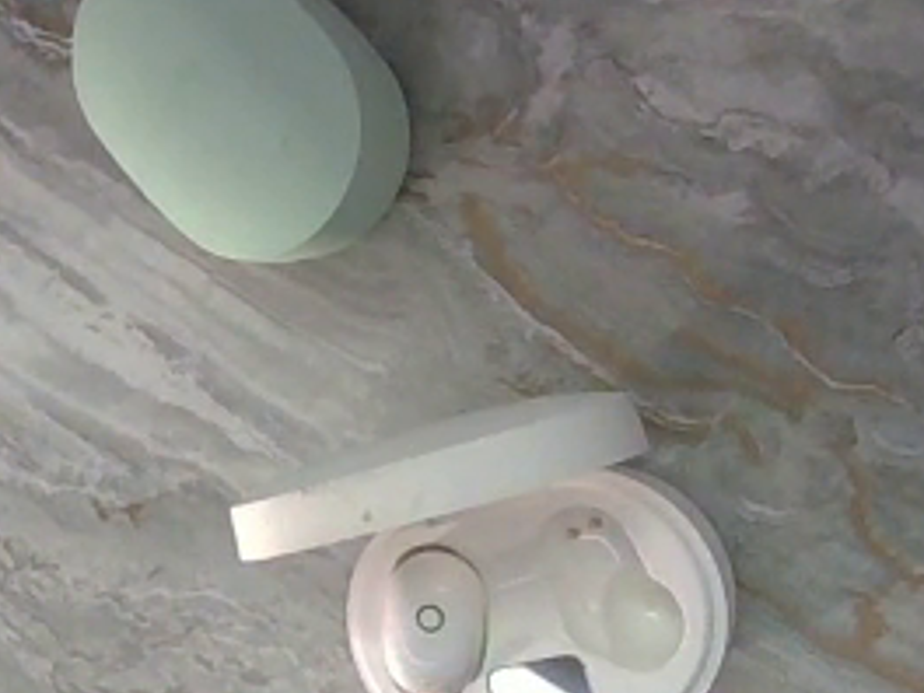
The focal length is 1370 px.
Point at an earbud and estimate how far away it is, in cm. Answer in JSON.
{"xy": [435, 600], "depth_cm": 20.0}
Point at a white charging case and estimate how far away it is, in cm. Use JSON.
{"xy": [593, 666], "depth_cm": 19.5}
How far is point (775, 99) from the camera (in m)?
0.197
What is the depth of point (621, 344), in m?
0.209
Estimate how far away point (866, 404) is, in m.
0.193
